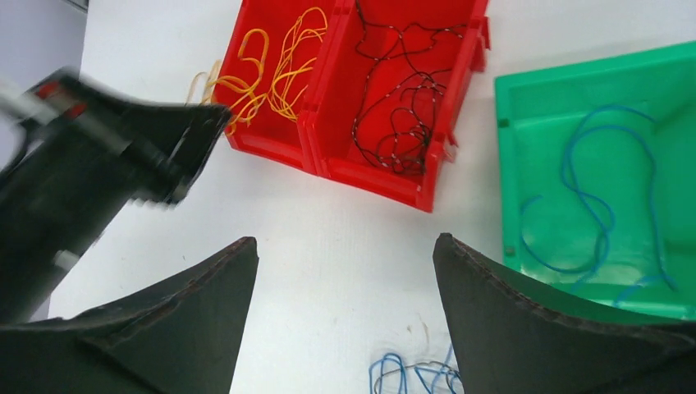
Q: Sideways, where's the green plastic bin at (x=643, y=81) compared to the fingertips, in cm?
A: Right 19.9 cm
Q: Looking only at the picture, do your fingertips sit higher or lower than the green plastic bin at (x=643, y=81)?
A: Lower
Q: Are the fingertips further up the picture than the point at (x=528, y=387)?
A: Yes
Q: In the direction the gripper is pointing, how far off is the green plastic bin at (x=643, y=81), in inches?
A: 4.9 in
